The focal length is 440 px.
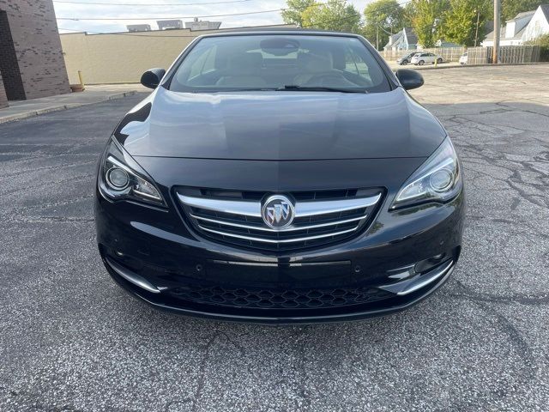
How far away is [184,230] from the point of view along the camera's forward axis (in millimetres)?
1829

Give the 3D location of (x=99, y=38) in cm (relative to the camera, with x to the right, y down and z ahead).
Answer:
(-1512, -1445, 3775)

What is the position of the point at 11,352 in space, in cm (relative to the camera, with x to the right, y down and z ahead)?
(-125, 70, 208)

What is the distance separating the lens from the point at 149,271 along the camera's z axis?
1.93 metres

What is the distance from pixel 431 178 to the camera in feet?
6.42

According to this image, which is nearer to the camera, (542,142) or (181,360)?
(181,360)

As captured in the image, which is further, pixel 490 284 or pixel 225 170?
pixel 490 284

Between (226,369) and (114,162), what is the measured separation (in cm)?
108

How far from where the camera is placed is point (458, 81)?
18.4 metres

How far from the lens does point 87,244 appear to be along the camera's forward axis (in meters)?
3.26

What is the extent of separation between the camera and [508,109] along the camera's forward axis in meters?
9.27

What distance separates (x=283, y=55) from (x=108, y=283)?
2.04 metres

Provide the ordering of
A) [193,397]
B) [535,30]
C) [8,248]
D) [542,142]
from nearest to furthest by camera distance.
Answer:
[193,397] < [8,248] < [542,142] < [535,30]

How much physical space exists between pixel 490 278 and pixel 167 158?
6.63ft

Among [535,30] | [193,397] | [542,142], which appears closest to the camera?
[193,397]

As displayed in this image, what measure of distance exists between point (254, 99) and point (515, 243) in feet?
6.91

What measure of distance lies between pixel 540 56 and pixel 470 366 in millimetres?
38890

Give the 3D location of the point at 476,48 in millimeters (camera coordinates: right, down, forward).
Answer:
(15320, -11938, 33219)

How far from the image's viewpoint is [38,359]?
203 cm

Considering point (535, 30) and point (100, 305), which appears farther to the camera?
point (535, 30)

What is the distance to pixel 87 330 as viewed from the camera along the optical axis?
7.31ft

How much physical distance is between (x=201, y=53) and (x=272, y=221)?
2.15 meters

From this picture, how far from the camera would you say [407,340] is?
6.93 ft
